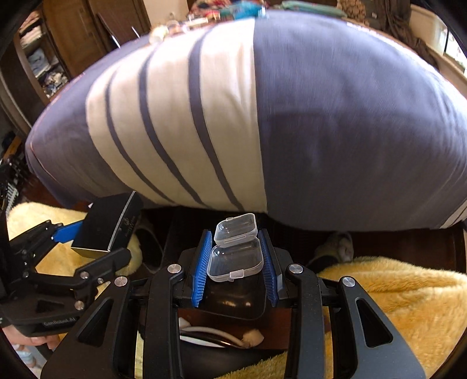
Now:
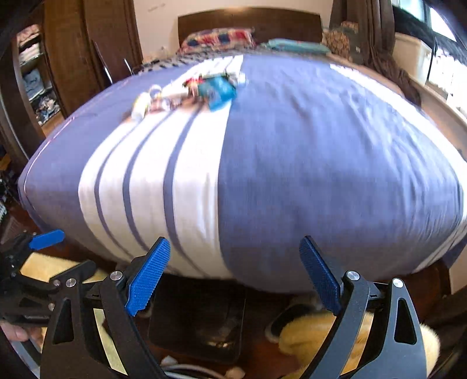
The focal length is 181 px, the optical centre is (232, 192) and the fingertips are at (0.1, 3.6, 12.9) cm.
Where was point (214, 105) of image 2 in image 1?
[239, 16]
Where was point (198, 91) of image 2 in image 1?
[220, 14]
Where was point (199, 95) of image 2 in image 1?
[221, 17]
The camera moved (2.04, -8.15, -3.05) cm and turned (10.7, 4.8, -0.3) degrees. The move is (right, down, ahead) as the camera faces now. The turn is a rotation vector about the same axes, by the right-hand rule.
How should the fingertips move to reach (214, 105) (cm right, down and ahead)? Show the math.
Match in image 1: (239, 16)
Lens distortion: too large to triangulate
Depth by eye ≈ 21.7 cm
Right of the camera ≈ -2.5 cm
Down from the camera ≈ -11.5 cm
Offset = (right, down, depth) - fingertips = (-2.5, -11.5, 21.7) - (0.1, 3.6, 12.9) = (-2.6, -15.1, 8.8) cm
Would closing now pinch that exact spot? no
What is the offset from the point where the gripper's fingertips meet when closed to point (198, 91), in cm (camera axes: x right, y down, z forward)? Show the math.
Match in image 1: (220, 14)
Lens distortion: too large to triangulate
Depth by eye ≈ 25.5 cm
Right of the camera ≈ -5.6 cm
Down from the camera ≈ -16.2 cm
Offset = (right, down, depth) - fingertips = (-5.6, -16.2, 25.5) - (0.1, 3.6, 12.9) = (-5.7, -19.8, 12.6) cm
Would closing now pinch that exact spot? no
